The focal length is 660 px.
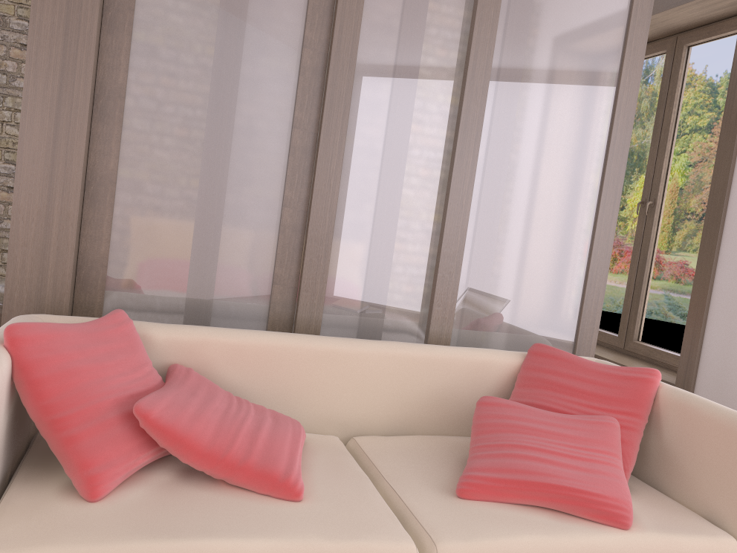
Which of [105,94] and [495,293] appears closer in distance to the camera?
[105,94]

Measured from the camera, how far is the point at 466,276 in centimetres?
269

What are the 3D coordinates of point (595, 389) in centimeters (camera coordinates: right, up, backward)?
(79, -40, -230)

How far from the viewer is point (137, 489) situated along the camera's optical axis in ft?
5.38

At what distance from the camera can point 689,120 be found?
4.42 meters

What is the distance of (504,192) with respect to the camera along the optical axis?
2.69m

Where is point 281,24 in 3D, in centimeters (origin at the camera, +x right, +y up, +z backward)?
(-32, 93, -244)

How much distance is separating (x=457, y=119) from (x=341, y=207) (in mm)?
582

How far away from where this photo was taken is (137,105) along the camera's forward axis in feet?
7.65

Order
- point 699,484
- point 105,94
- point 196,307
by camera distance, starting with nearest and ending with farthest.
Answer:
point 699,484 → point 105,94 → point 196,307

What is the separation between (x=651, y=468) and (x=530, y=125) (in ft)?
4.52

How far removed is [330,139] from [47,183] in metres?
0.99

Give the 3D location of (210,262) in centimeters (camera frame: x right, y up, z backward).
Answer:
(-59, 5, -247)

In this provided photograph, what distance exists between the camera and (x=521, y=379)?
8.06ft

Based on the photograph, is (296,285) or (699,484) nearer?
(699,484)

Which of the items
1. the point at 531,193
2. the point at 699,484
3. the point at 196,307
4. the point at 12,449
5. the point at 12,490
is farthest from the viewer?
the point at 531,193

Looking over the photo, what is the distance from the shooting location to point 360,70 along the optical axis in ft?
8.23

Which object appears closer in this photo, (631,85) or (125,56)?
(125,56)

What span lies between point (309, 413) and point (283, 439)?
1.43 feet

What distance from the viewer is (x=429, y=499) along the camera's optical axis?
184 cm

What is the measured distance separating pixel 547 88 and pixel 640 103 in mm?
2597

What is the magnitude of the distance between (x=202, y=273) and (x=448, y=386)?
1008mm

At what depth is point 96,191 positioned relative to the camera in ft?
7.59
